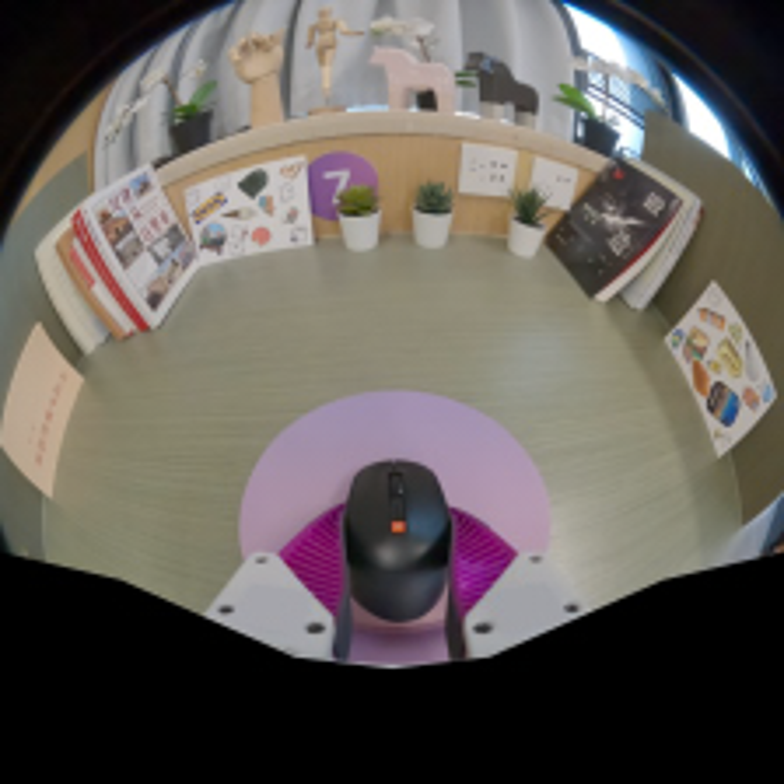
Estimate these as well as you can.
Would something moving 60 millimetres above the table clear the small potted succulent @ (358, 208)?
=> No
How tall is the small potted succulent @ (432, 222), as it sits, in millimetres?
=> Roughly 96 millimetres
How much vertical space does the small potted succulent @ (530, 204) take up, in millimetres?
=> Roughly 103 millimetres
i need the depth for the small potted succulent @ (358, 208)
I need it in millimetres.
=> Roughly 369 millimetres
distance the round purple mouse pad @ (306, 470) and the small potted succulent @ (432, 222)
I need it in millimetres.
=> Roughly 356 millimetres
